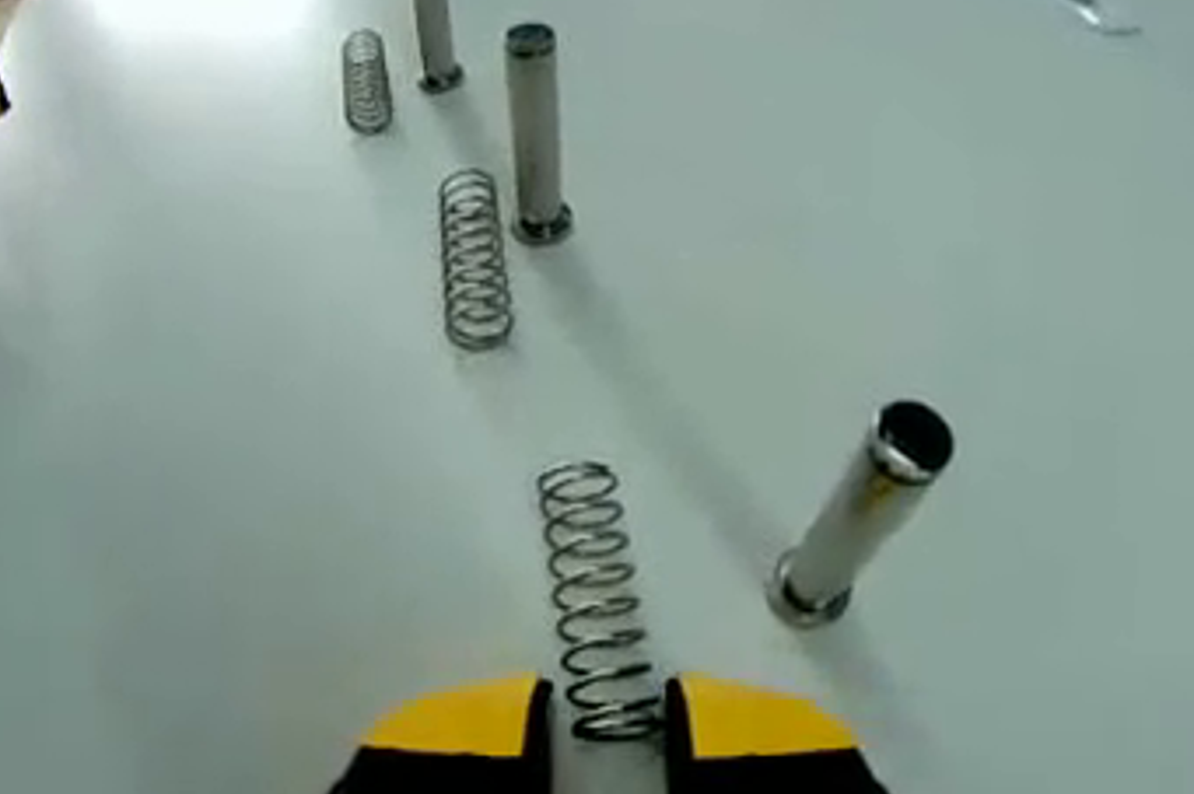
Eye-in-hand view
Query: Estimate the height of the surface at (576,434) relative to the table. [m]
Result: Its height is 0.000 m.
